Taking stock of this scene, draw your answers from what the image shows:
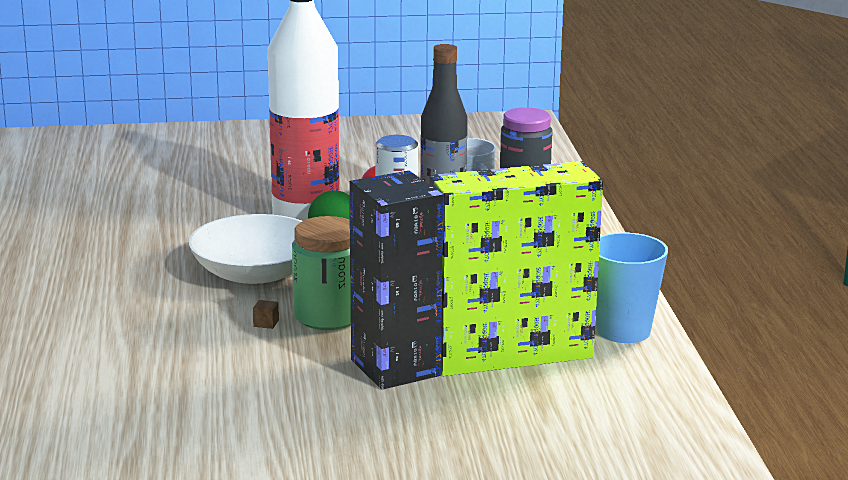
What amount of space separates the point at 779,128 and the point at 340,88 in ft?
6.930

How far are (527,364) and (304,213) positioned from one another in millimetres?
451

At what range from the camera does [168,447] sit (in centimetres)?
161.6

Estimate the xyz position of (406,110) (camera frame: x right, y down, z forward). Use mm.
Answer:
(-27, -200, 2539)

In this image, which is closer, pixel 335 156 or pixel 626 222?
pixel 335 156

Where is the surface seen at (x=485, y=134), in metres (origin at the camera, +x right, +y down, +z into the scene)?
(0.092, -0.158, 2.460)

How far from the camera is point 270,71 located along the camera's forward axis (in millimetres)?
2051

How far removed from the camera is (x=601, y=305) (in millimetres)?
1824

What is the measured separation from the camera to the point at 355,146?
240.8 cm

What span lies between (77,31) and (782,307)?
159.7cm

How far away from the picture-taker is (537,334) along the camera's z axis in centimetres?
176.6

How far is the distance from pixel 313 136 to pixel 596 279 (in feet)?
1.559

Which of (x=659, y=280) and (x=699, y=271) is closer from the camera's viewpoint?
(x=659, y=280)

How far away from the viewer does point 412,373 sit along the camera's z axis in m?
1.737

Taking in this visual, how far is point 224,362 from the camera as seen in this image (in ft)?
5.844

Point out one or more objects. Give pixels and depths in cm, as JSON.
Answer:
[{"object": "box", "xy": [396, 278], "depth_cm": 168.4}, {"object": "jar", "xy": [322, 273], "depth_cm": 182.1}]

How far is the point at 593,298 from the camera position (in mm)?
1767
